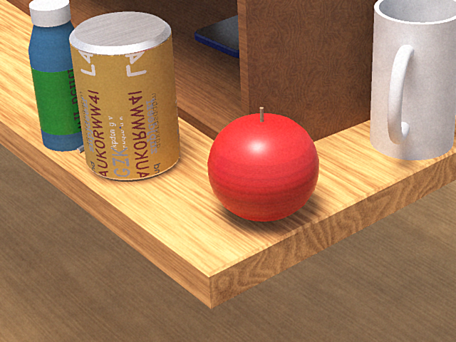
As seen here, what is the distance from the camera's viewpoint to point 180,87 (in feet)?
2.751

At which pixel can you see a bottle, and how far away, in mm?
(54, 75), 734 mm

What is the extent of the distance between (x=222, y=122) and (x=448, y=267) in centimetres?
95.4

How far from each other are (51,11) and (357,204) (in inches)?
10.52

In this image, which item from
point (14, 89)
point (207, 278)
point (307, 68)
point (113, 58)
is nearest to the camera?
point (207, 278)

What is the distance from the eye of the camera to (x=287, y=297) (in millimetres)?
1579

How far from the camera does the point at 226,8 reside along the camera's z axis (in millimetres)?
997

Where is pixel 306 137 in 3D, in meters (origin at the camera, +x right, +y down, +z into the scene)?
(0.053, -0.023, 0.649)

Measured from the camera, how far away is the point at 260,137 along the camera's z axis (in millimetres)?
633

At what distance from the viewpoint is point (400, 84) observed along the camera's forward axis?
0.669m

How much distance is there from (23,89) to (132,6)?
0.628 ft

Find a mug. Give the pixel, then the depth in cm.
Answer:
(421, 77), 69.7 cm

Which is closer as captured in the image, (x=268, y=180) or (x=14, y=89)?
(x=268, y=180)

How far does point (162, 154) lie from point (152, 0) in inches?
13.87

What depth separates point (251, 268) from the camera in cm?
64.4

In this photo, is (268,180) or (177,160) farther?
(177,160)

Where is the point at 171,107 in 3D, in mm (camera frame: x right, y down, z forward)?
(-42, -47, 712)

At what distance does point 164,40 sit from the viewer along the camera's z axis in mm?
684

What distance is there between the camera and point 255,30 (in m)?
0.684
